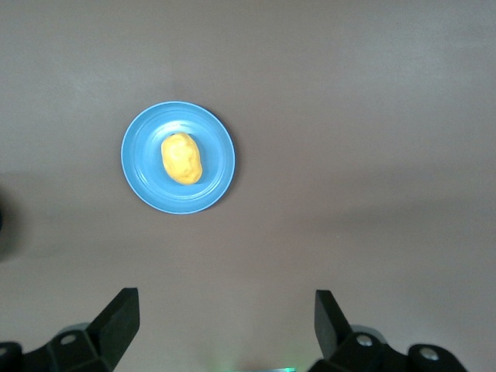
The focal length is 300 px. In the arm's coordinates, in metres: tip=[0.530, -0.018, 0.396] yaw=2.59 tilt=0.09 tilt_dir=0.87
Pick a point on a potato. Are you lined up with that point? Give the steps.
Potato: at (181, 160)
Where the gripper would land: (244, 175)
Offset right in the picture ~ -0.103 m
Offset up in the picture ~ 0.034 m
Picture right, in the arm's axes = (cos(yaw), sin(yaw)) = (cos(2.59), sin(2.59)) = (-0.852, 0.524)
Picture up, in the arm's axes = (-sin(yaw), cos(yaw)) = (-0.524, -0.852)
Move = offset right * picture right + offset up * picture up = -0.103 * (-0.852, 0.524) + 0.034 * (-0.524, -0.852) = (0.070, -0.083) m
Target = tip + move = (0.530, -0.018) + (0.070, -0.083) = (0.600, -0.101) m
Length of the move = sqrt(0.070**2 + (-0.083)**2) = 0.109 m
Lined up (within 0.02 m)? 0.109 >= 0.02, so no
